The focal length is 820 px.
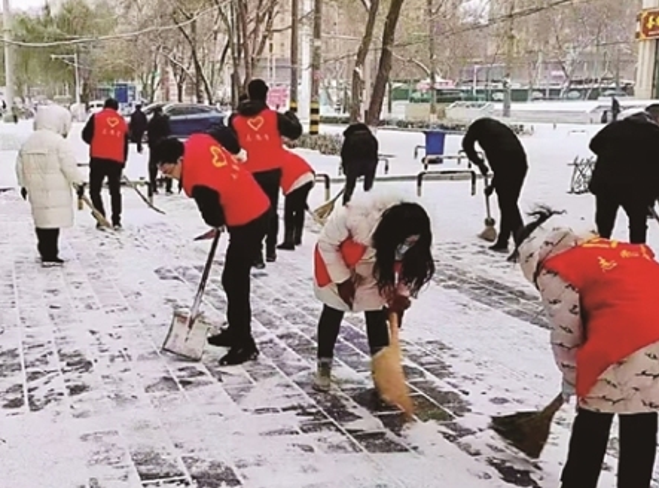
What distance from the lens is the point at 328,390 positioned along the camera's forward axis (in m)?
4.15

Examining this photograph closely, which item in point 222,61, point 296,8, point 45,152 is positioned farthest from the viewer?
point 222,61

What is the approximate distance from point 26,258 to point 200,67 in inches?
795

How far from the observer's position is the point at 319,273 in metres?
3.91

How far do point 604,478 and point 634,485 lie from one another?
0.44 m

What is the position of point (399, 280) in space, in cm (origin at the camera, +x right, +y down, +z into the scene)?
(30, 16, 361)

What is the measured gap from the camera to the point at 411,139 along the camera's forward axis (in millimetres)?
24260

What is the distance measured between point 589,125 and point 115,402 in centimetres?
3073

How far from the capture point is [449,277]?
6.84m

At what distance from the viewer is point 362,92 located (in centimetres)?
1652

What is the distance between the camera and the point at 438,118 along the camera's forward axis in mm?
33269

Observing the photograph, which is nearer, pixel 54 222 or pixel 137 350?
pixel 137 350

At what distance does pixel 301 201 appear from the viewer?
755cm

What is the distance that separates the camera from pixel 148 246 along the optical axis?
7.88 metres

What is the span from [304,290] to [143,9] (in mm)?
22123

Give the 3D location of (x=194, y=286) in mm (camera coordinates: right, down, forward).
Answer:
(-1050, 328, 6326)

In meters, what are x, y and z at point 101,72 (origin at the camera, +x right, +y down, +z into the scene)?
(-11.57, -8.74, 41.13)

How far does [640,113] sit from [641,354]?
5006 mm

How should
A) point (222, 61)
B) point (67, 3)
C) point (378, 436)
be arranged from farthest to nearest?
point (67, 3)
point (222, 61)
point (378, 436)

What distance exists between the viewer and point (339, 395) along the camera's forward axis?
13.5ft

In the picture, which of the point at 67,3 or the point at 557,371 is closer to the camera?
the point at 557,371

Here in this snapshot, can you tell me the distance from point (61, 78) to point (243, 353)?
45.0m

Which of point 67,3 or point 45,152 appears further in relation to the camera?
point 67,3
